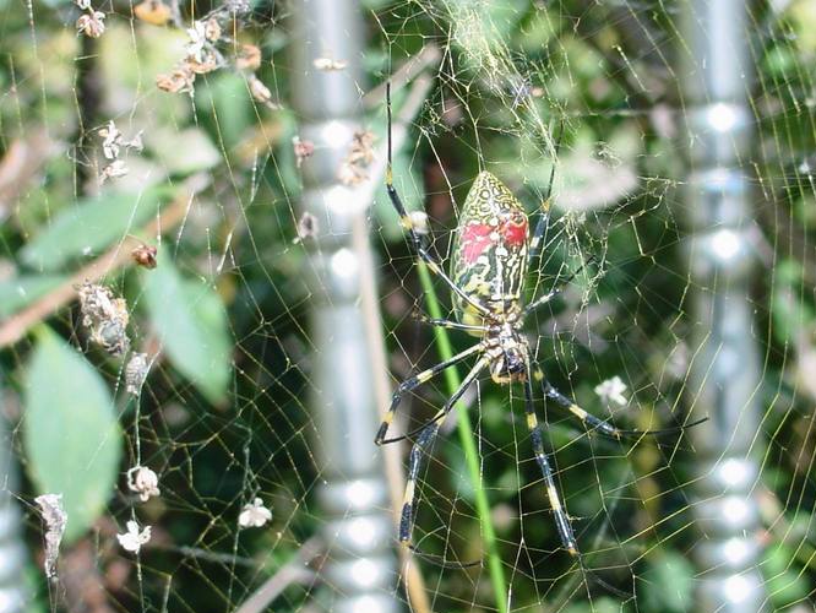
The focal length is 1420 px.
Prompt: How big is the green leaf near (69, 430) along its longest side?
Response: About 1.0 inches

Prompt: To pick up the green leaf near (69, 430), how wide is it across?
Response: About 0.4 inches

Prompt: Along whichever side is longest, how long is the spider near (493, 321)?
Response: About 2.3 inches

